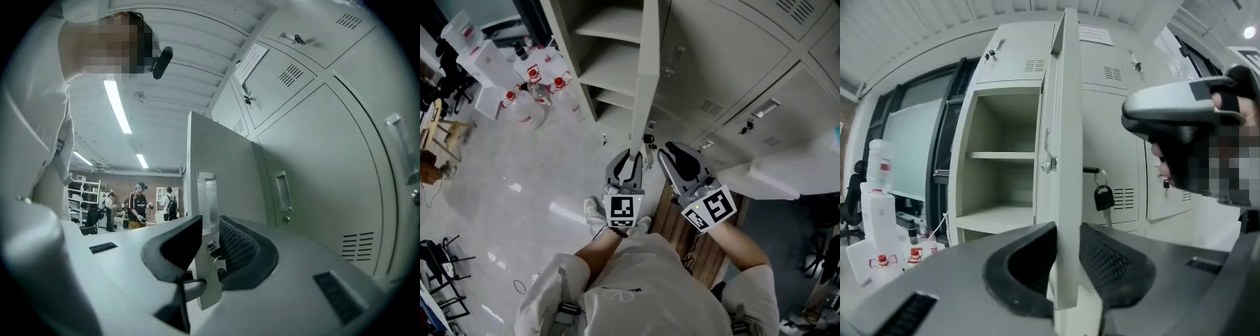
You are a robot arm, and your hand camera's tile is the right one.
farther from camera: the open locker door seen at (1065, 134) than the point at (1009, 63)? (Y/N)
N
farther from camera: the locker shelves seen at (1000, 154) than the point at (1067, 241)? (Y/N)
Y
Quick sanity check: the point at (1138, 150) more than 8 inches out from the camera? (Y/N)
Y
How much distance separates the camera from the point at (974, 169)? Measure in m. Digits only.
0.436
